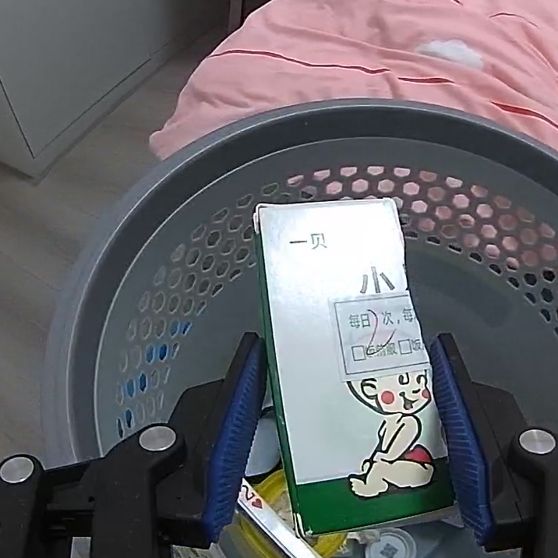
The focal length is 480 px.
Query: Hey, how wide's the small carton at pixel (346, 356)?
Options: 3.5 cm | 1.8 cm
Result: 3.5 cm
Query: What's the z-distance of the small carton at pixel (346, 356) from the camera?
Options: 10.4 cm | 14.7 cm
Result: 10.4 cm
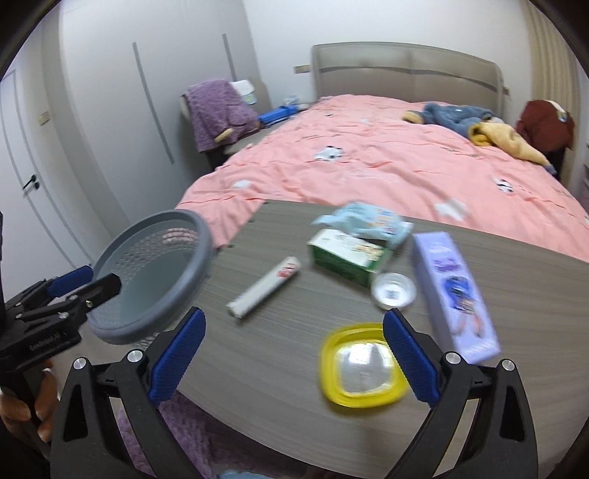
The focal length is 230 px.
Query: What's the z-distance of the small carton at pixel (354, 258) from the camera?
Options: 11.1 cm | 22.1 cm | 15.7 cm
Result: 22.1 cm
